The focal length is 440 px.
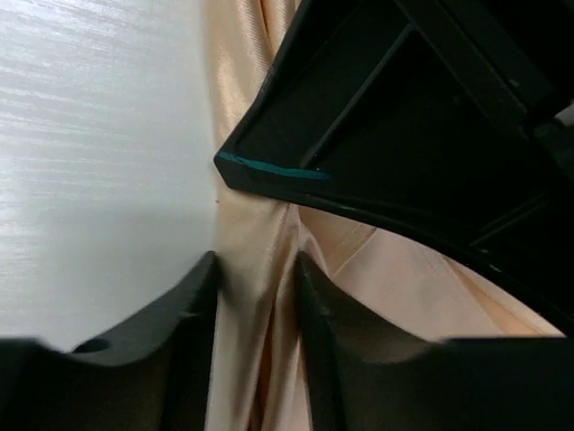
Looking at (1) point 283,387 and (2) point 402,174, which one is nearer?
(2) point 402,174

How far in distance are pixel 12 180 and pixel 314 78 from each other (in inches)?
3.57

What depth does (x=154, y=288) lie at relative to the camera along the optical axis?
147 millimetres

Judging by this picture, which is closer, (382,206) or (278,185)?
(382,206)

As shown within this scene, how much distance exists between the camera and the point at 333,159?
0.11 meters

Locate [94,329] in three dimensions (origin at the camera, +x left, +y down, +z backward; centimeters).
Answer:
(6.3, 3.8, -14.1)

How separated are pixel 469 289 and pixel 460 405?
186 mm

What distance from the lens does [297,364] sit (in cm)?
15.2

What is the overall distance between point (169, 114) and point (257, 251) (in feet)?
0.17

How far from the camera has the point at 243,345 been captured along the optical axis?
146mm

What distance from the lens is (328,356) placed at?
92mm

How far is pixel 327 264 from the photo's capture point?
6.71 inches

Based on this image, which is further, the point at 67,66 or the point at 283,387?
the point at 283,387

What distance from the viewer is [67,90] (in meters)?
0.12

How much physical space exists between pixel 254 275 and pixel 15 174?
7.8 centimetres

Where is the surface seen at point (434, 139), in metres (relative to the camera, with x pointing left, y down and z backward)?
(-0.031, -0.016, -0.092)

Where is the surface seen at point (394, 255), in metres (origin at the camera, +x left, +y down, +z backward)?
(-0.045, 0.017, -0.185)

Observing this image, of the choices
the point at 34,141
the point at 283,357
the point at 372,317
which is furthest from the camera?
the point at 283,357

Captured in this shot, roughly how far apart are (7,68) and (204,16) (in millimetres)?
60

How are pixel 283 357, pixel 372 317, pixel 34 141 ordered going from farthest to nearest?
pixel 283 357 → pixel 34 141 → pixel 372 317

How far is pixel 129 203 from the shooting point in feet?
0.45

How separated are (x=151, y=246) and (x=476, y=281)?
15.1 cm

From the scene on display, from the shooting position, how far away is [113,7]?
0.12 m
